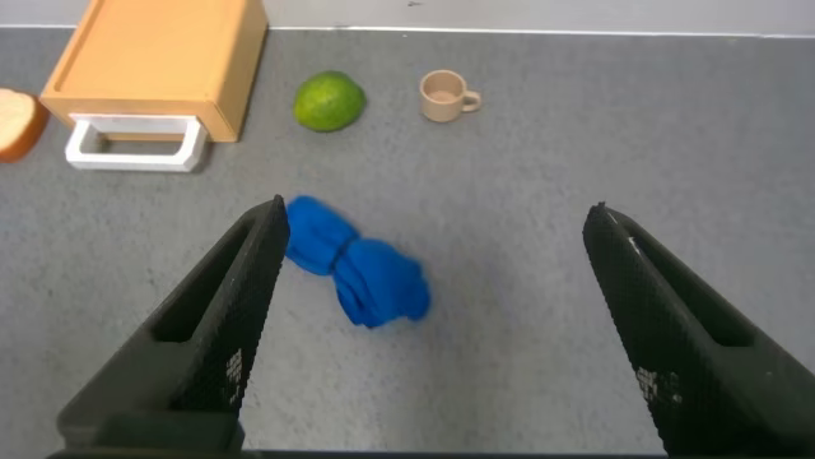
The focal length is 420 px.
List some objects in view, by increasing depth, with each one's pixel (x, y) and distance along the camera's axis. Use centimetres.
1. blue cloth: [377, 284], 38.1 cm
2. wooden box: [199, 59], 47.1 cm
3. green lime: [327, 101], 47.1 cm
4. small beige cup: [445, 94], 50.7 cm

